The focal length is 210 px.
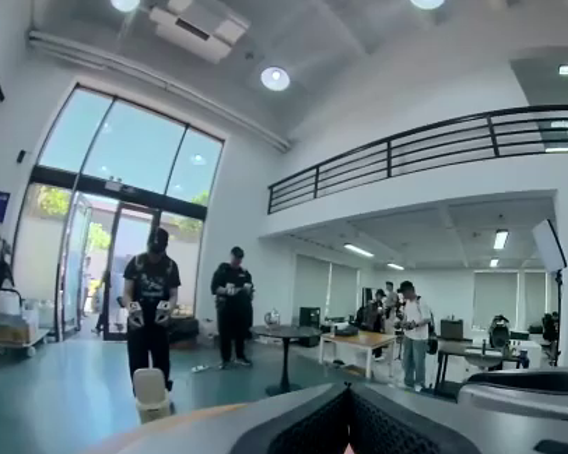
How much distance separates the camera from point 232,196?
4503 millimetres

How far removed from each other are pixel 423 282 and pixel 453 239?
8.580 feet

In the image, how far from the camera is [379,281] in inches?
225.61

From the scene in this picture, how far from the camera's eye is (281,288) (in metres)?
4.805

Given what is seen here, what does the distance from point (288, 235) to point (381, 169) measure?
279.5 centimetres

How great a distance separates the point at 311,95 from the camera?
4.740 meters

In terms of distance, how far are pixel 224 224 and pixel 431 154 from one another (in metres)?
3.720

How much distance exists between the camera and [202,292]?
3821 millimetres

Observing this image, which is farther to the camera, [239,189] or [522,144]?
[239,189]

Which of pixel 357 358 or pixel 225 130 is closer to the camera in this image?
pixel 357 358

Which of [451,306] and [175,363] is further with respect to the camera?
[451,306]

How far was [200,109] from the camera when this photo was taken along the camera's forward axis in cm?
433.1

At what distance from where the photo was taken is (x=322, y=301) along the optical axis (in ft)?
18.783

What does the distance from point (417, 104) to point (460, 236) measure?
245.3 centimetres

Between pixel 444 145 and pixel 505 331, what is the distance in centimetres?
301.9

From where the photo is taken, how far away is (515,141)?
154.1cm

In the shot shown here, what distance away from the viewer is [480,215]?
221.7cm

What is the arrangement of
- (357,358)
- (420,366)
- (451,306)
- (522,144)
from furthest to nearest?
1. (451,306)
2. (357,358)
3. (420,366)
4. (522,144)

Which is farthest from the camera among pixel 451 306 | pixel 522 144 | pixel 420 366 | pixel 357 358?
pixel 451 306

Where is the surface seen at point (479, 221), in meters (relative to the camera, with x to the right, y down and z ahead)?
(2.876, -0.256, 2.366)

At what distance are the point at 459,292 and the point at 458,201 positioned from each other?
4330 mm

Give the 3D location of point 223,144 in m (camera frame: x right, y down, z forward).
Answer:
(-1.325, -1.764, 4.702)

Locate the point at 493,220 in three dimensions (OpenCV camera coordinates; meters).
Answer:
(2.990, -0.296, 2.183)
